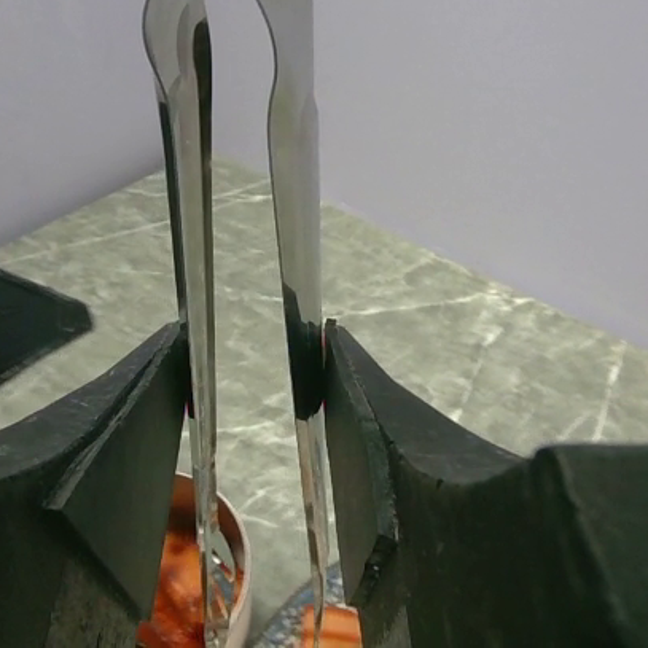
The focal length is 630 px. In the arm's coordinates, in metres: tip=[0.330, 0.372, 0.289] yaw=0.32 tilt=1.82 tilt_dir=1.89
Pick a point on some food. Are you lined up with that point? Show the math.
Food: pixel (335, 616)
Spot straight below the gripper: below the picture
Gap right in the picture ≈ 0.037 m
Gap up in the picture ≈ 0.053 m
Picture right, in the arm's axes = (cos(yaw), sin(yaw)) = (cos(0.32), sin(0.32)) = (0.949, 0.315)
Picture up, in the arm's axes = (-sin(yaw), cos(yaw)) = (-0.315, 0.949)
Move = gap right × picture right + gap up × picture up = 0.037 × (0.949, 0.315) + 0.053 × (-0.315, 0.949) = (0.018, 0.062) m
Target = tip + move = (0.330, 0.372) + (0.018, 0.062) = (0.348, 0.434) m
Length of the move = √(0.018² + 0.062²) = 0.065 m
Lined up (within 0.02 m)? 0.065 ≥ 0.02, so no
